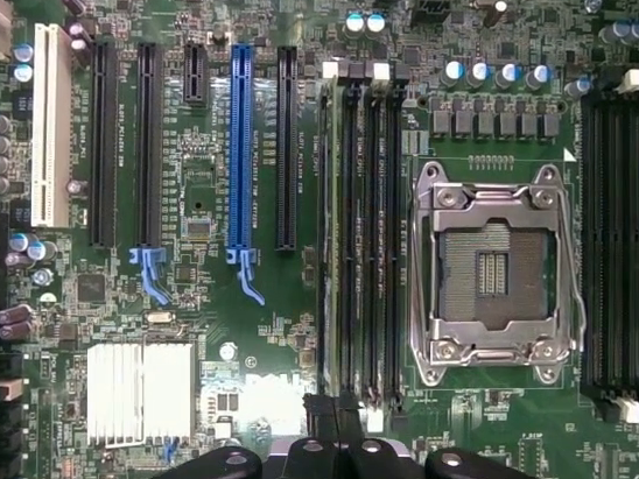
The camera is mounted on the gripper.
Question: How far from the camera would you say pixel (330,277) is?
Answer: Seen from the camera, pixel (330,277) lies at a depth of 0.206 metres.

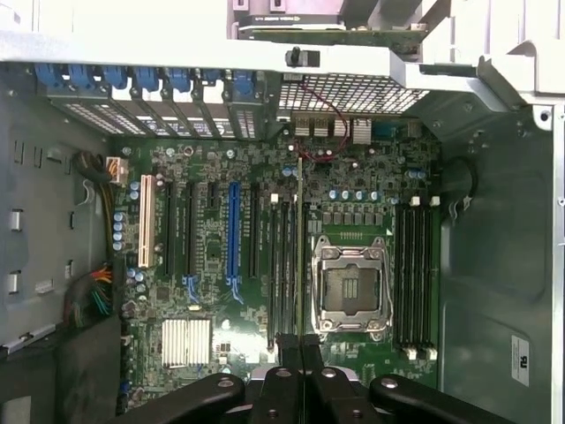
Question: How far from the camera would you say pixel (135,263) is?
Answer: Seen from the camera, pixel (135,263) lies at a depth of 0.330 metres.

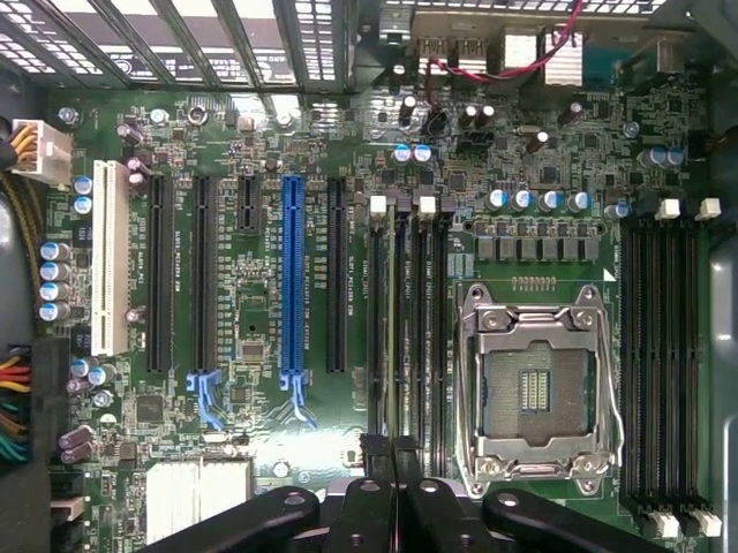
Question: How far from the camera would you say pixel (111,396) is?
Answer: Seen from the camera, pixel (111,396) lies at a depth of 0.211 metres.

